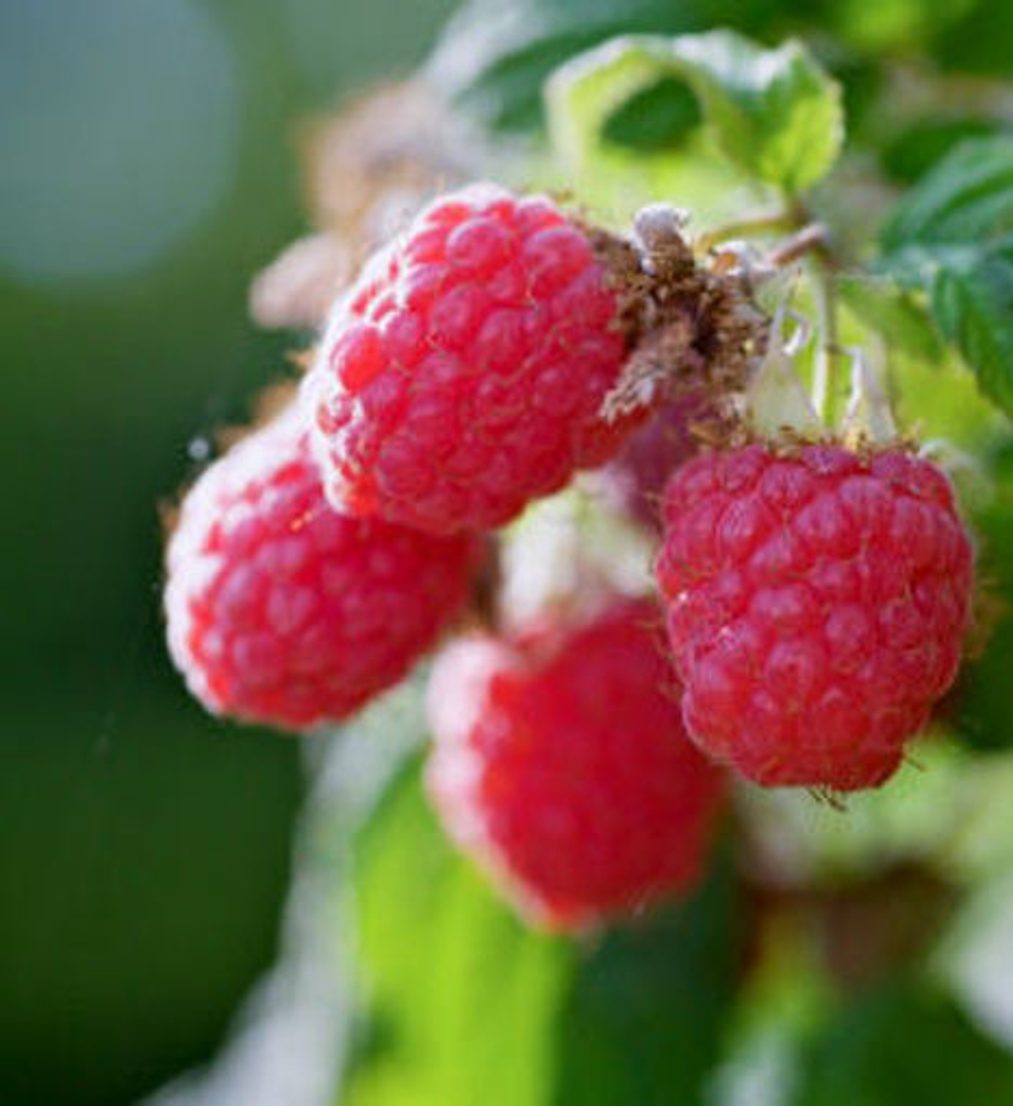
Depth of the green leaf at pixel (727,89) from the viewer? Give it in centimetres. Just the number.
21.7
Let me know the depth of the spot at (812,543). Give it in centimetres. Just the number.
18.5
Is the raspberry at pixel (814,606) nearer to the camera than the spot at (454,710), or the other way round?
raspberry at pixel (814,606)
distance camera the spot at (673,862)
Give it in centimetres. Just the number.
25.2
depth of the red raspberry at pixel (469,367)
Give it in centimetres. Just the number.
19.2
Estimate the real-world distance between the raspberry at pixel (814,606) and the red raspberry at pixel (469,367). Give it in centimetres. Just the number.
2.6
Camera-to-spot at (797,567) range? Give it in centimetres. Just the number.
18.5
